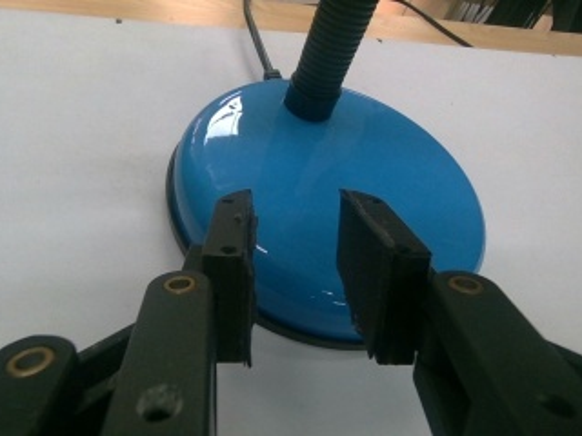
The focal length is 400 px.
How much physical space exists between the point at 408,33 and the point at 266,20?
0.488ft

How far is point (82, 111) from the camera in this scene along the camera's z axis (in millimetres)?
188

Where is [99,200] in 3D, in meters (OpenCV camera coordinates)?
(-0.079, -0.007, 0.156)

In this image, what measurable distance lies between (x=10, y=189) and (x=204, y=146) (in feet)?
0.262

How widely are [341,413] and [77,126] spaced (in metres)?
0.168

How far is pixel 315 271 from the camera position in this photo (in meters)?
0.135

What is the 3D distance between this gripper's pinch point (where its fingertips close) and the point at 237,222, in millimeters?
26

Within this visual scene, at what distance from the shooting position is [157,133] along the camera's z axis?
0.192m

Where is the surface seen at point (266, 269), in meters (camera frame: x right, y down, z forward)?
(-0.009, 0.018, 0.134)

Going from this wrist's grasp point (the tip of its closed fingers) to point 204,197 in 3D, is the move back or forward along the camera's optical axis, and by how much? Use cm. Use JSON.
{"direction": "forward", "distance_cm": 3.2}

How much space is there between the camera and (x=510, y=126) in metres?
0.295

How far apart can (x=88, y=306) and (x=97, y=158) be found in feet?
0.241

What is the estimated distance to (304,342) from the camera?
0.141m

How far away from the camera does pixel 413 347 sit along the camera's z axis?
8.5cm

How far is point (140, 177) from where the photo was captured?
171 millimetres

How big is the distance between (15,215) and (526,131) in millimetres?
319

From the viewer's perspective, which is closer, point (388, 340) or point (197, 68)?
point (388, 340)

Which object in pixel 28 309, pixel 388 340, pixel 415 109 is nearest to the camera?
pixel 388 340

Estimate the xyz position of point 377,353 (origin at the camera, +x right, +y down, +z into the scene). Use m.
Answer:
(0.018, 0.029, 0.087)

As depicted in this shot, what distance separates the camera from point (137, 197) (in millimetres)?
163

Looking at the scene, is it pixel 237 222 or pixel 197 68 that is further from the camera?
pixel 197 68

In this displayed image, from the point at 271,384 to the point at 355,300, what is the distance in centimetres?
5.1

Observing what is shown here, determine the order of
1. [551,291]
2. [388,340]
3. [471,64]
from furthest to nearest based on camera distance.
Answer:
[471,64]
[551,291]
[388,340]

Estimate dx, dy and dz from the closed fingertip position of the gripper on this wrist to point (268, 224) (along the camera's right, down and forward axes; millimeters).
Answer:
(-8, 0, 30)

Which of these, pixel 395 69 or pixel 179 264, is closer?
pixel 179 264

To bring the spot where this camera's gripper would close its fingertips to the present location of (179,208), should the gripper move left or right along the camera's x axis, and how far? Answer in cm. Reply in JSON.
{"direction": "left", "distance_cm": 4.3}

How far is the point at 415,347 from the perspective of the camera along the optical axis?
0.276 ft
